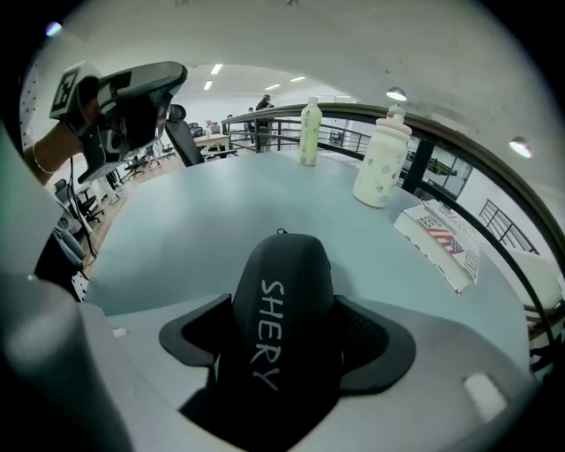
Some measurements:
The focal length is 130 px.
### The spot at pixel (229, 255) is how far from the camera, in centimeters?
Maybe 15.5 cm.

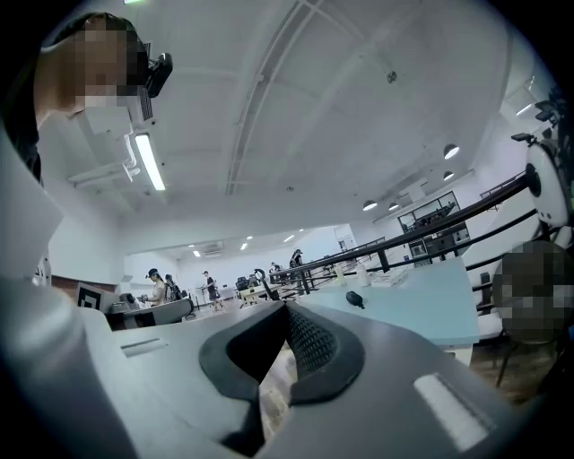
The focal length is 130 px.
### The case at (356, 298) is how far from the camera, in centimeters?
Maybe 66.0 cm.

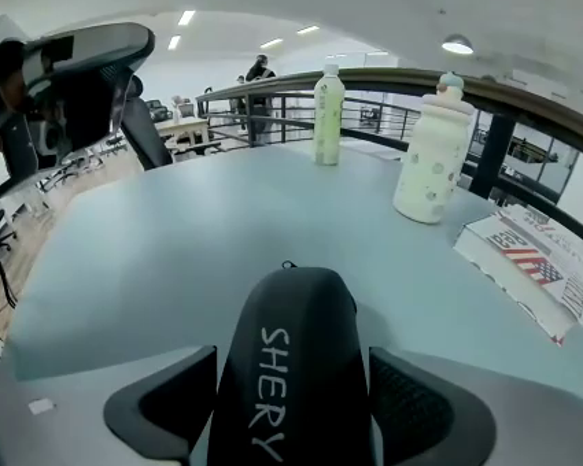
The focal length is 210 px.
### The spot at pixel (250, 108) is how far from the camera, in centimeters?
Maybe 135.5 cm.

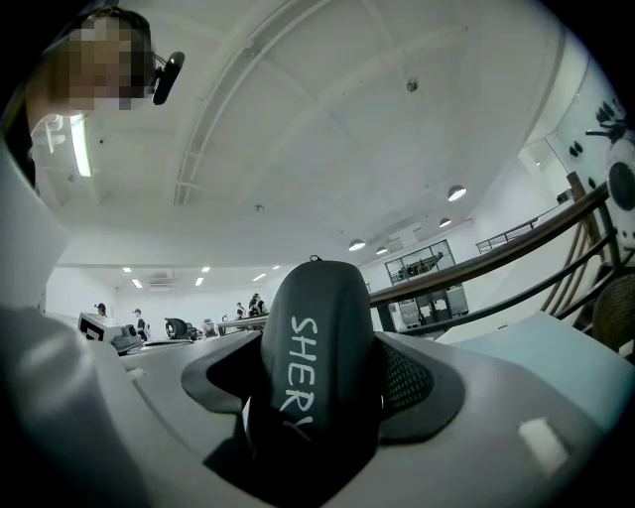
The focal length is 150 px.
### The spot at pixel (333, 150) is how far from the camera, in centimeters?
Maybe 256.8 cm.

